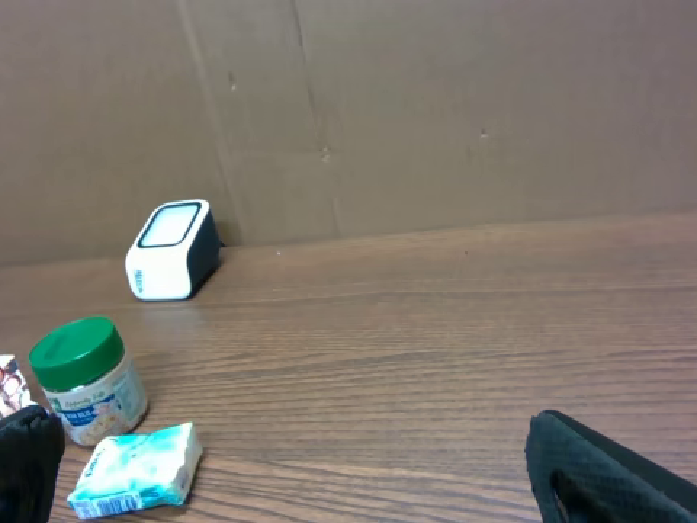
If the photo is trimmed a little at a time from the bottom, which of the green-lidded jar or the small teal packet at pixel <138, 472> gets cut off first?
the small teal packet

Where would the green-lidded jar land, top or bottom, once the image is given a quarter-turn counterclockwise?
bottom

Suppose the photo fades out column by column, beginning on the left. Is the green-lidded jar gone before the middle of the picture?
yes

